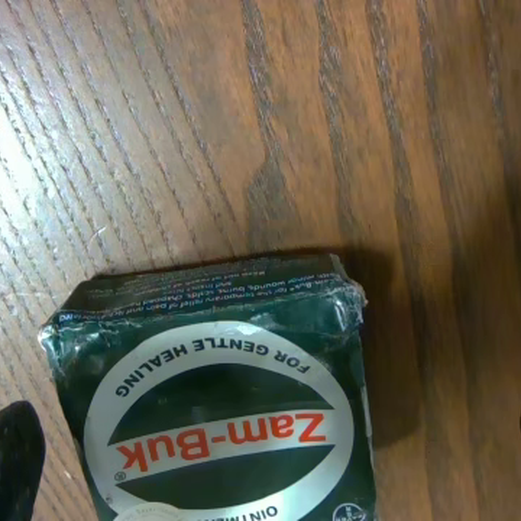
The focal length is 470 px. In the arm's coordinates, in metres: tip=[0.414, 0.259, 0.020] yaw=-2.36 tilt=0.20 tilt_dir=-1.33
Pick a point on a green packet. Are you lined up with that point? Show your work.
Green packet: pixel (206, 355)
Where the gripper would land: (264, 418)
Error right in the image ≈ -0.012 m
Error up in the image ≈ 0.015 m
Image right, in the arm's axes = (cos(yaw), sin(yaw)) = (cos(-2.36), sin(-2.36)) = (-0.710, -0.704)
Image up, in the arm's axes = (-sin(yaw), cos(yaw)) = (0.704, -0.710)
Move = error right · image right + error up · image up = -0.012 · (-0.710, -0.704) + 0.015 · (0.704, -0.710) = (0.019, -0.002) m
Target = tip + move = (0.414, 0.259) + (0.019, -0.002) = (0.433, 0.257) m
Distance to move = √(0.019² + (-0.002)²) = 0.019 m
Lined up (within 0.02 m)? 0.019 < 0.02, so yes
